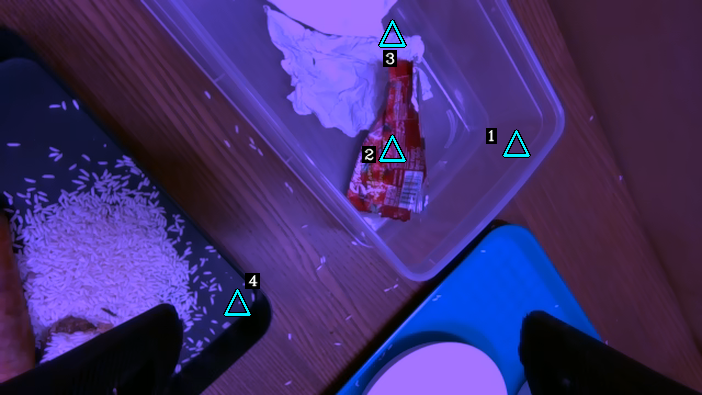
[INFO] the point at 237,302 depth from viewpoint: 30.1 centimeters.
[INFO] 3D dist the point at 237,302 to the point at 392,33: 26.7 centimeters.
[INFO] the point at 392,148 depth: 31.0 centimeters.
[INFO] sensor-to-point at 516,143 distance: 30.2 centimeters.
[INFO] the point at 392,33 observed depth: 30.9 centimeters.
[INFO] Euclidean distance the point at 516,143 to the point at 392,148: 10.5 centimeters.
